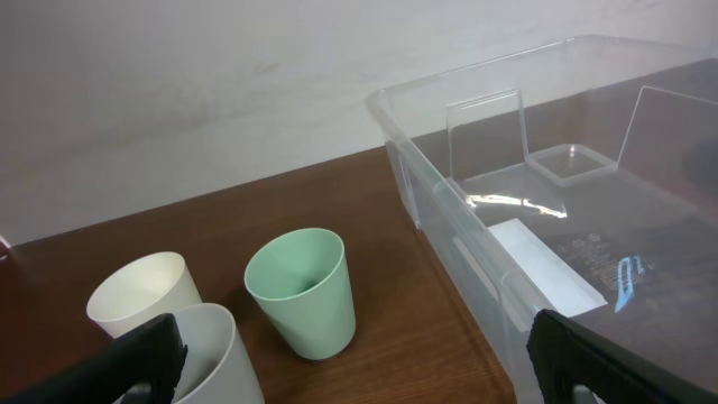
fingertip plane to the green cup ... 18.5 centimeters
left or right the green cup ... Left
